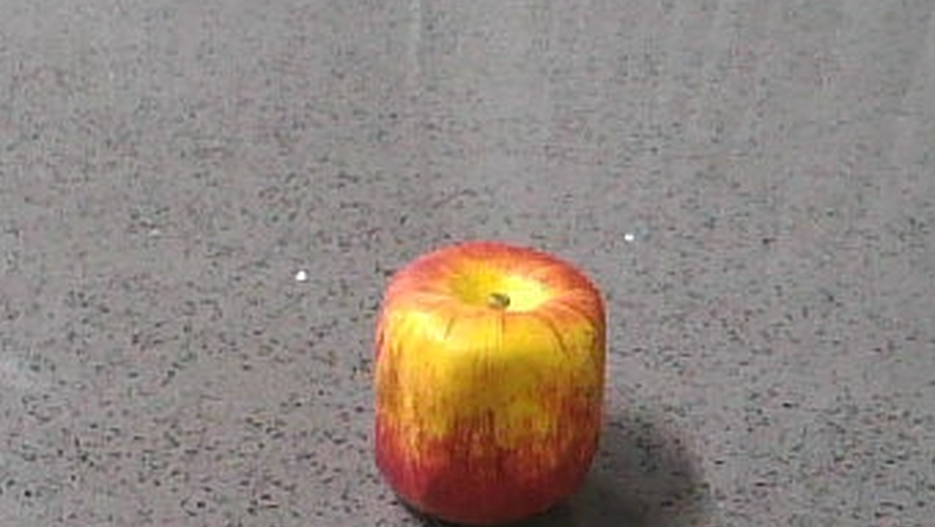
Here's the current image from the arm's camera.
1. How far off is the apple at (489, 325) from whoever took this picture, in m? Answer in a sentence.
The z-distance from the camera to the apple at (489, 325) is 0.346 meters.
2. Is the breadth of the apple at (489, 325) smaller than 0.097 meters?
yes
